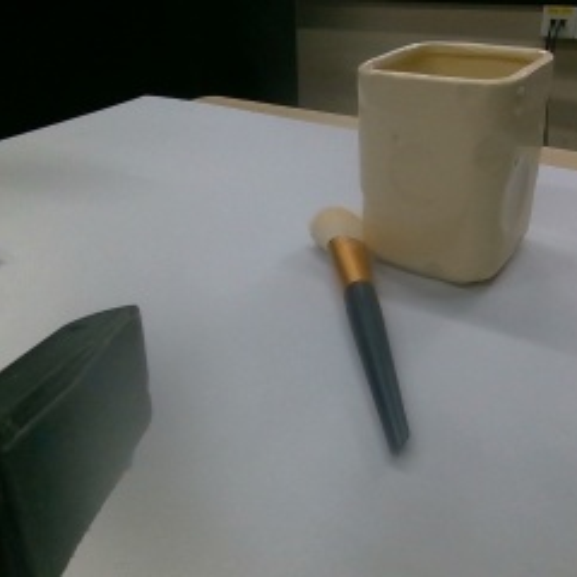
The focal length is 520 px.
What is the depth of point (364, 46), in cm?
161.5
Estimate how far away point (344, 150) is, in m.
0.47
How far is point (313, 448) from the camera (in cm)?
20.0
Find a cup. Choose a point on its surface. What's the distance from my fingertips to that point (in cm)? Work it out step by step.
Where the fingertips would meet: pixel (393, 317), depth ~ 11.2 cm
Cup: pixel (453, 155), depth ~ 24.0 cm
Ahead = object depth - fingertip depth = 24.0 - 11.2 = 12.8 cm
Right of the fingertips ~ 3.7 cm
Down from the fingertips ~ -6.7 cm
Total distance = sqrt(ahead**2 + right**2 + down**2) = sqrt(12.8**2 + 3.7**2 + (-6.7)**2) = 14.9 cm
